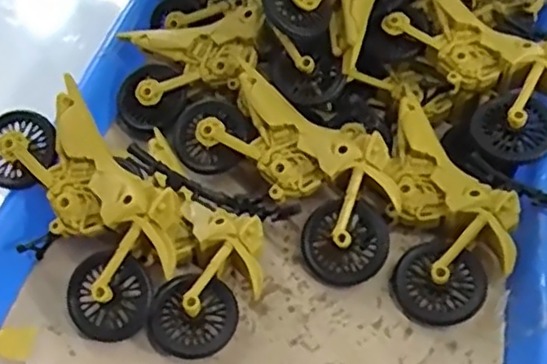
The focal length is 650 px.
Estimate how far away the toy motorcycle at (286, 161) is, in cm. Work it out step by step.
Opposite edges: (236, 78), (387, 254)
Real span ≈ 11.3 cm
Apparent span = sqrt((387 - 236)^2 + (254 - 78)^2) = 232 px
Depth = focal length * real span / apparent span = 650 * 11.3 / 232 = 31.7 cm
